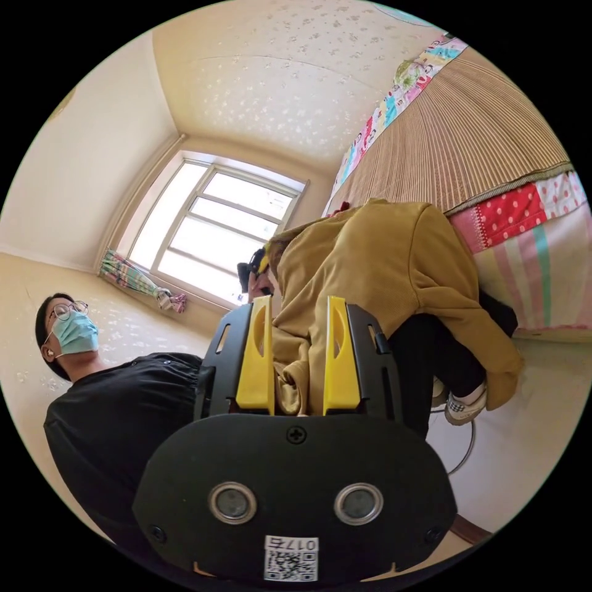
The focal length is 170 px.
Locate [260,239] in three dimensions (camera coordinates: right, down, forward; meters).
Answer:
(-0.514, -0.926, 2.390)

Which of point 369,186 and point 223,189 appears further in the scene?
point 223,189

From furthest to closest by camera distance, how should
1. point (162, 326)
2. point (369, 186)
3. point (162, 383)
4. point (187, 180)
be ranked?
point (187, 180) > point (162, 326) > point (369, 186) > point (162, 383)

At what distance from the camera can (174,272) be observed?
2172mm

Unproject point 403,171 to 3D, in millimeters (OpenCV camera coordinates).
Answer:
(358, -438, 409)

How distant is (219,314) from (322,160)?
2565 mm

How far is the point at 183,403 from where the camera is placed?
0.839 feet

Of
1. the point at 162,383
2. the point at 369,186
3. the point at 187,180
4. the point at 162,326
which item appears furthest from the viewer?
the point at 187,180

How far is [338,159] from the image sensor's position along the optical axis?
1.807 m

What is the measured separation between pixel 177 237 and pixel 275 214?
5.106 feet

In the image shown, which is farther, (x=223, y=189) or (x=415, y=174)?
(x=223, y=189)

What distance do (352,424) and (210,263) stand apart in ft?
8.606

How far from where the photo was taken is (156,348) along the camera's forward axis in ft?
3.474

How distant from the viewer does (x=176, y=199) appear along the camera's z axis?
2.099 m

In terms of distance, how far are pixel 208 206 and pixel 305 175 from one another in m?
1.545

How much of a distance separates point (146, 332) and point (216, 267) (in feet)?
4.455

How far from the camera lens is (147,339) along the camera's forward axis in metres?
1.082

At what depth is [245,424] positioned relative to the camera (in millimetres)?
47

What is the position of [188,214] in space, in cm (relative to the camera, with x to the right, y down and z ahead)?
(-166.0, -136.3, 217.3)

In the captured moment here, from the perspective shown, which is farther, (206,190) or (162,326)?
(206,190)

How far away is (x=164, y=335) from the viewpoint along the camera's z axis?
4.397 feet

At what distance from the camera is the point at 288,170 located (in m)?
2.113

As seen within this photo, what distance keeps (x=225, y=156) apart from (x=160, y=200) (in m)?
1.283
